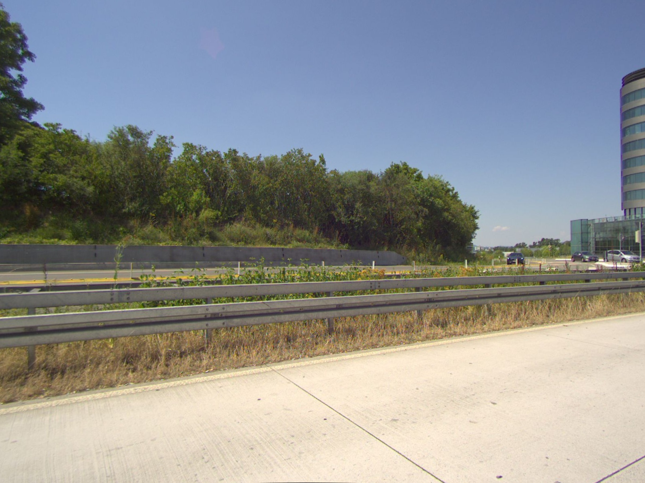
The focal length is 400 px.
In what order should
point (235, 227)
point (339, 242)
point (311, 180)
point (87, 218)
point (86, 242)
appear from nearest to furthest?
point (86, 242)
point (87, 218)
point (235, 227)
point (339, 242)
point (311, 180)

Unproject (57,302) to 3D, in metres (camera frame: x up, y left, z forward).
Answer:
(-0.66, 3.01, 4.42)

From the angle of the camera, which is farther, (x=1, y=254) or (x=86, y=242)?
(x=86, y=242)

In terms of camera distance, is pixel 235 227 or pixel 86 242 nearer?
pixel 86 242

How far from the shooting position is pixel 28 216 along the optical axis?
57.9 feet

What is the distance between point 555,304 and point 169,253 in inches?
659

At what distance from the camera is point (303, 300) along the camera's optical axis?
5845 millimetres

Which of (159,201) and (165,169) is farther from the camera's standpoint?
(165,169)

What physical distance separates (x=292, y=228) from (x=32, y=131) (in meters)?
15.8

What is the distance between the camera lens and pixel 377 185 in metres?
33.3

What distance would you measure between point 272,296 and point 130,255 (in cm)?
1453

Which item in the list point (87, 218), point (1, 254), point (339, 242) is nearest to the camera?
point (1, 254)

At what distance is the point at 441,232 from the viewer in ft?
159

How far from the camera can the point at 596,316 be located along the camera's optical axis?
350 inches

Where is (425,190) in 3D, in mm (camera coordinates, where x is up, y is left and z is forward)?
(4800, -9958, 38958)

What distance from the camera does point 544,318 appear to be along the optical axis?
8.34 meters

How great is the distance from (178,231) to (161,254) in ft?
6.89

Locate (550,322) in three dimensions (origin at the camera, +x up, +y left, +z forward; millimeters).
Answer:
(-1541, -4526, 8024)

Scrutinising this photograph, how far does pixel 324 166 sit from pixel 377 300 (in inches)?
891

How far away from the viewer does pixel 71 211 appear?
1944 centimetres

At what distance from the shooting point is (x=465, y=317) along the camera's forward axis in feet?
26.3

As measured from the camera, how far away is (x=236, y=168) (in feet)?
86.7

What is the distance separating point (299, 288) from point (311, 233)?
21012mm
